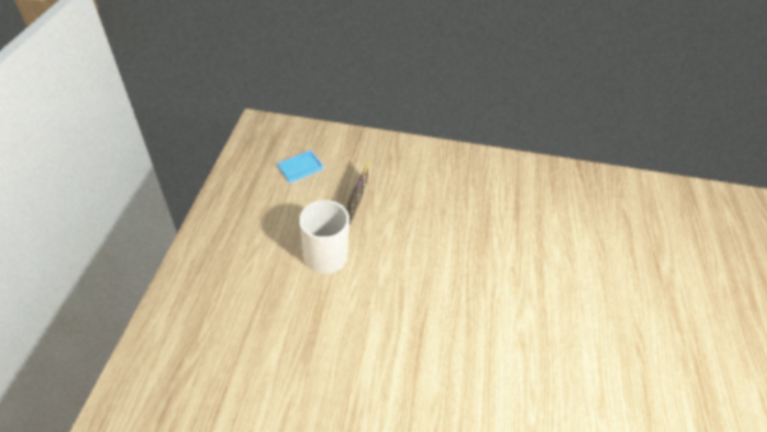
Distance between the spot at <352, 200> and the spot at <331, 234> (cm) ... 6.0
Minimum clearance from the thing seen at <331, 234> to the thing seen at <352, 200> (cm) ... 3.4
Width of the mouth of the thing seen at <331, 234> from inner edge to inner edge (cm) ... 6.3
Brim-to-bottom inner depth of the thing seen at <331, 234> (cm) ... 8.4
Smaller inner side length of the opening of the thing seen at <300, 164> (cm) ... 4.1
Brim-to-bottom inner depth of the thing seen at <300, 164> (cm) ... 0.8
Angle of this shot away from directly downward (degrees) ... 39
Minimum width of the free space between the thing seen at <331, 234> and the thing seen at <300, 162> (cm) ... 12.5
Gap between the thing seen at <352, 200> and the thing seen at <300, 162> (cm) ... 6.3
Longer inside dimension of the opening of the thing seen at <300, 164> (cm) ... 6.2
